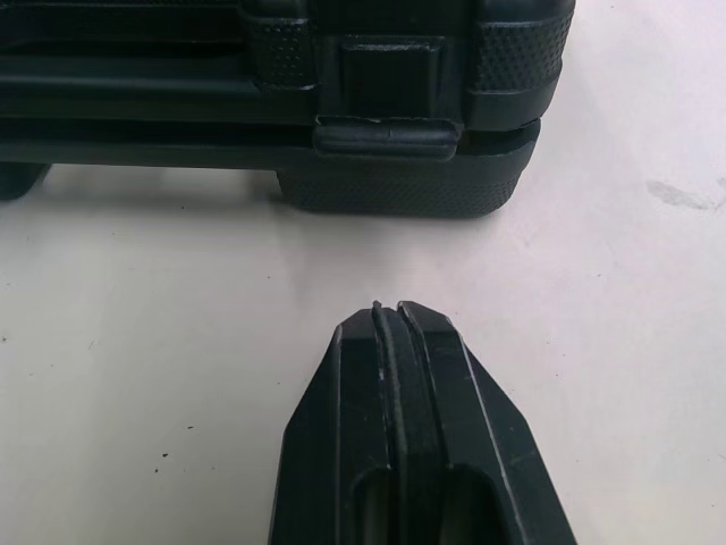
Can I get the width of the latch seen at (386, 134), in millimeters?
27 mm
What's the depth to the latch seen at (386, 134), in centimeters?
8.5 cm
